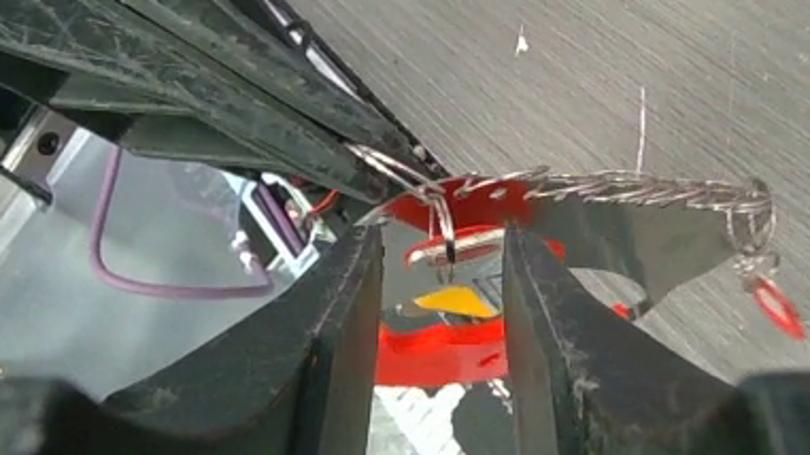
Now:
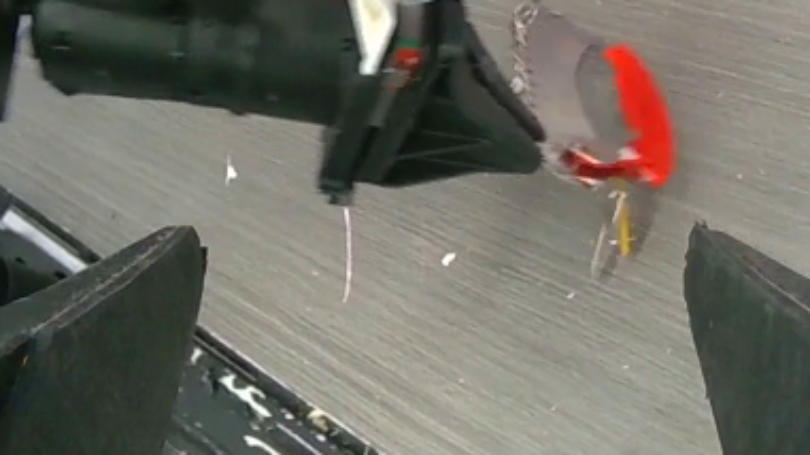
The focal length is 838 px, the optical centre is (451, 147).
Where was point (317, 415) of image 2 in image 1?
hidden
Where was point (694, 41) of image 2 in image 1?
out of view
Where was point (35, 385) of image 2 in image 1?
on the gripper
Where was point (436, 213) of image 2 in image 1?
[745, 143]
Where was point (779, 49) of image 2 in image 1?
out of view
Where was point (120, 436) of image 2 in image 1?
on the gripper
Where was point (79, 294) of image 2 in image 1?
on the gripper
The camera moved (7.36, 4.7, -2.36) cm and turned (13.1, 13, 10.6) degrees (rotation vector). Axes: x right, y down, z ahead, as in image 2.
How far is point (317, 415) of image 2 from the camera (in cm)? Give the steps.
Same point in image 1: hidden, so can't triangulate
Depth ≈ 49.2 cm
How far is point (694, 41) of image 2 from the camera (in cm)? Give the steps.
Same point in image 1: out of view, so can't triangulate
Depth ≈ 49.2 cm
